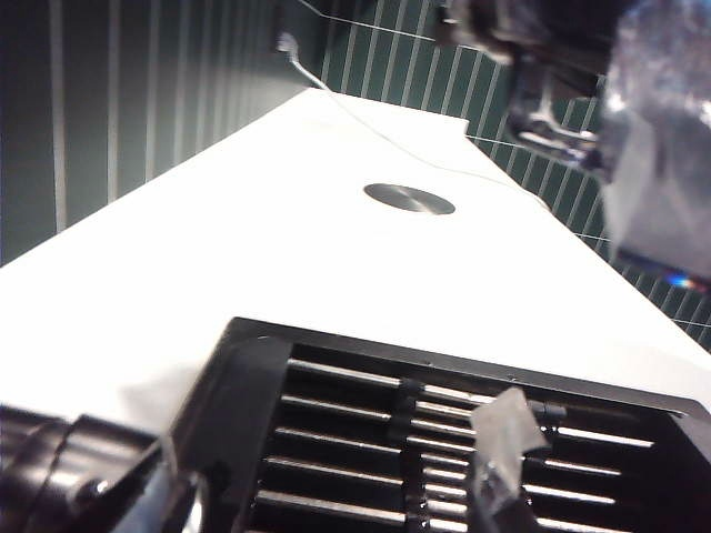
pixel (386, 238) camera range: 26 in
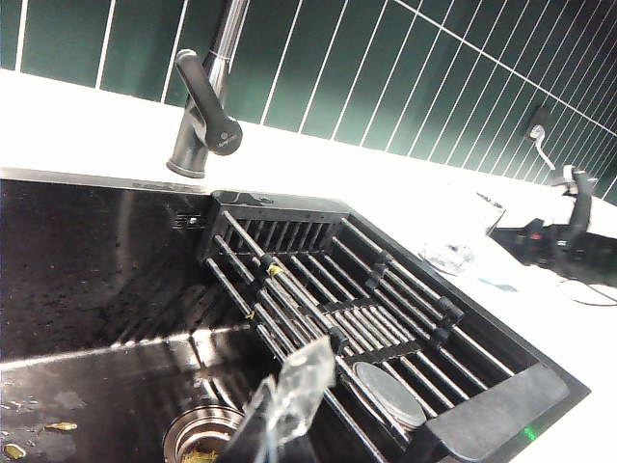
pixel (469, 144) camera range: 41 in
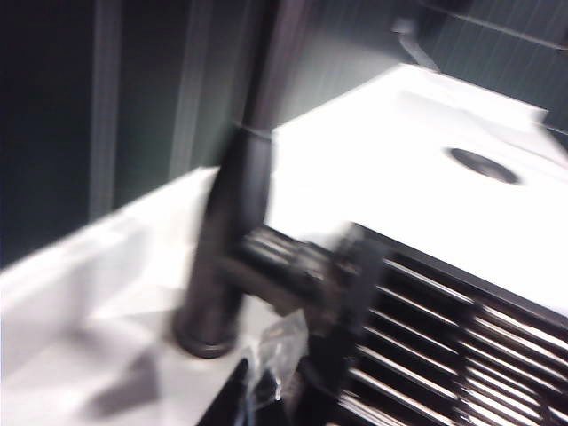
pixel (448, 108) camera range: 55 in
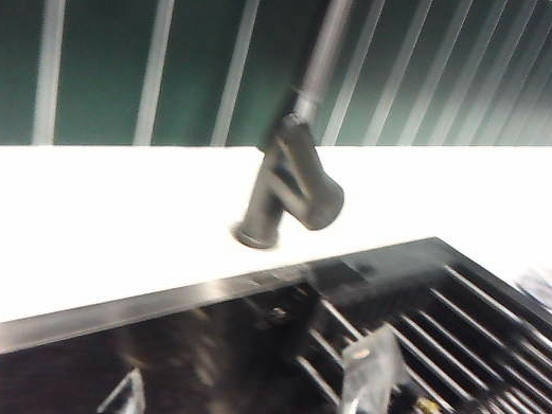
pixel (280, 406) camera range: 19 in
